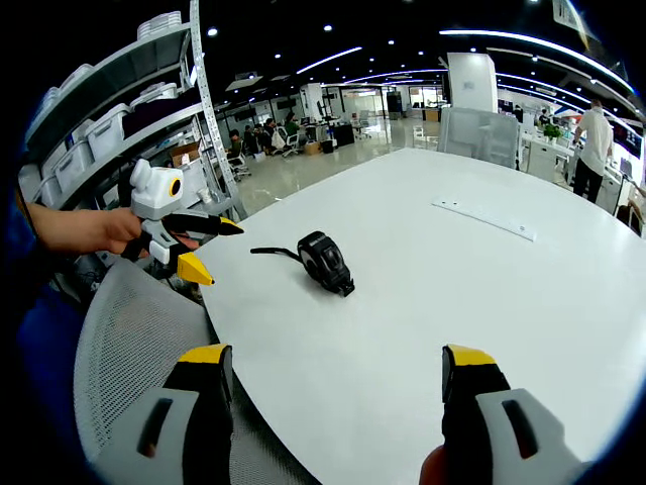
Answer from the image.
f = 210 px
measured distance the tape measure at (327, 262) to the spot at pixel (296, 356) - 0.150 metres
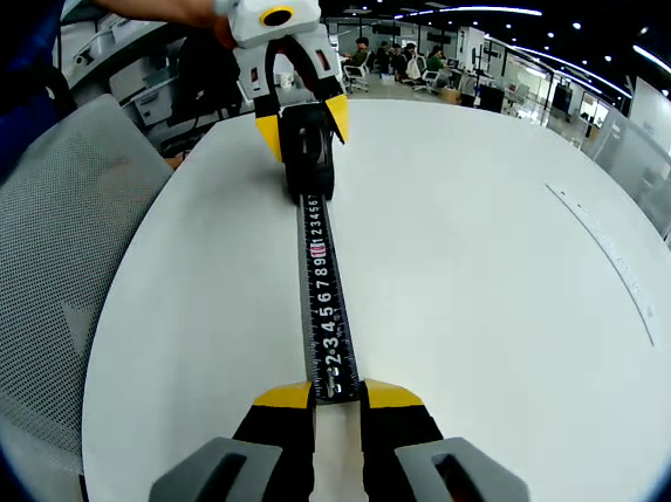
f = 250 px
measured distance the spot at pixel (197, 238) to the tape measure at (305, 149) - 0.131 metres
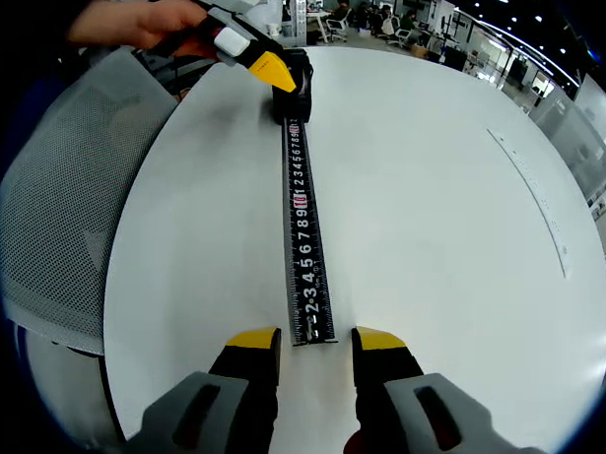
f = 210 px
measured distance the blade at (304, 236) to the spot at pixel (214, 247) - 0.075 metres
